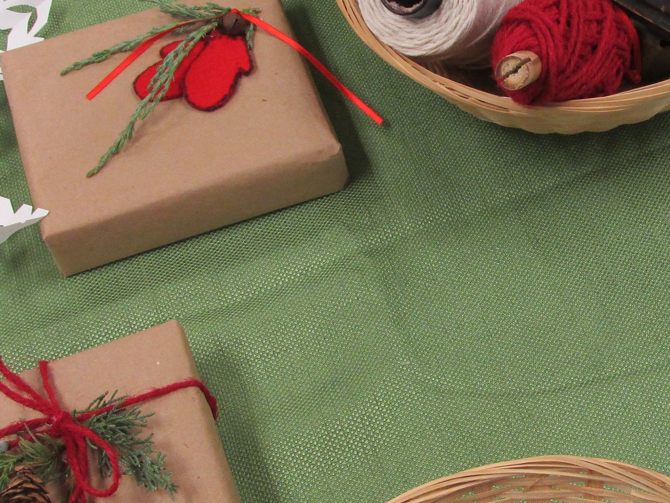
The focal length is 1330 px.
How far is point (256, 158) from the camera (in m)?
0.73
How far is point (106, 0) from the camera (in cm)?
84.5
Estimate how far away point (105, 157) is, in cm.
72.8
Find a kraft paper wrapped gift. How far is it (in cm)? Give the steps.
Position in the image: (168, 144)
Endpoints: (20, 155), (329, 125)
Span in pixels = √((329 − 20)² + (155 − 125)²) = 310 px
Real span ≈ 17.3 cm
Distance = focal length × real span / span in pixels = 1330 × 17.3 / 310 = 74.2 cm
